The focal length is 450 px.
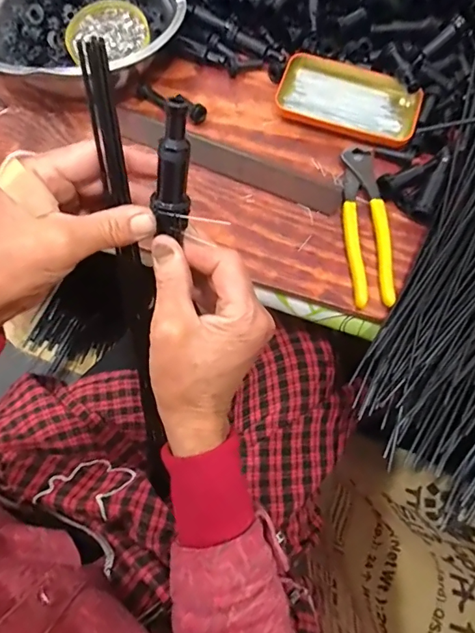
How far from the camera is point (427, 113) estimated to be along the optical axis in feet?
1.510

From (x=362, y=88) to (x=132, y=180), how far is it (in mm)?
328

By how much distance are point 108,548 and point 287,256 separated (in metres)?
0.322

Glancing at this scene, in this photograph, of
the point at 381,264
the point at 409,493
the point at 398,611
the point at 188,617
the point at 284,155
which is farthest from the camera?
the point at 398,611

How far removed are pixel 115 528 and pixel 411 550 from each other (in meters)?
0.496

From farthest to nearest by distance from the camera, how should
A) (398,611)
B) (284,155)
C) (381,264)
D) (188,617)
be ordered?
1. (398,611)
2. (284,155)
3. (381,264)
4. (188,617)

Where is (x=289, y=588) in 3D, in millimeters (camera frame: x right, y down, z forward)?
(49, 256, 421)

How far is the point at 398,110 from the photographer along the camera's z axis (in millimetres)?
480

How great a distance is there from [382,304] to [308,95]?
0.816 ft

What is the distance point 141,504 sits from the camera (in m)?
0.407

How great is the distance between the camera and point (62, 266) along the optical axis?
260 millimetres

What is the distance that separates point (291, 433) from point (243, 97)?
1.204 ft

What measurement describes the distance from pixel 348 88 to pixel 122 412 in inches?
17.72

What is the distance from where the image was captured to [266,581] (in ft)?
0.945

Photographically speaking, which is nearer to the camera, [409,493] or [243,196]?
[243,196]

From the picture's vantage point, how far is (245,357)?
10.87 inches

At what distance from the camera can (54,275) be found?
262 mm

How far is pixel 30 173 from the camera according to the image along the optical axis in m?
0.259

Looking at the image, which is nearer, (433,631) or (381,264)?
(381,264)

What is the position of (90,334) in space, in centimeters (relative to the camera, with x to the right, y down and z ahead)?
(-38.8, 4.7, 118.0)

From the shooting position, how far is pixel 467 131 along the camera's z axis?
0.448 m

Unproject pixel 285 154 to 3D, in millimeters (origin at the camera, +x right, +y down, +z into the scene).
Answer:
(51, -170, 468)

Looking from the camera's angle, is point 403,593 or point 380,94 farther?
point 403,593
